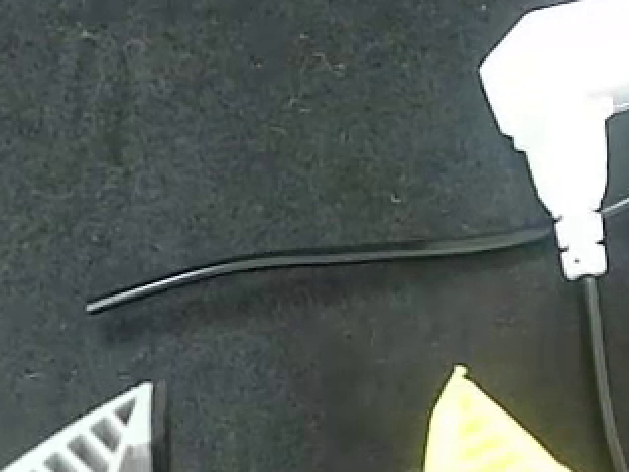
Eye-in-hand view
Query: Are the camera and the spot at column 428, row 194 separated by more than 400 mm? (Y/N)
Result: N
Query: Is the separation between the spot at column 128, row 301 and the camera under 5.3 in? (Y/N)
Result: N
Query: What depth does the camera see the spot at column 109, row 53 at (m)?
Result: about 0.215 m
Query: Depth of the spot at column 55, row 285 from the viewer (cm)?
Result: about 19.6 cm
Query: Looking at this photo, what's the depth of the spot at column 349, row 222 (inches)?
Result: about 8.3 in
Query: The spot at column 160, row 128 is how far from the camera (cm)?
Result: about 21.1 cm
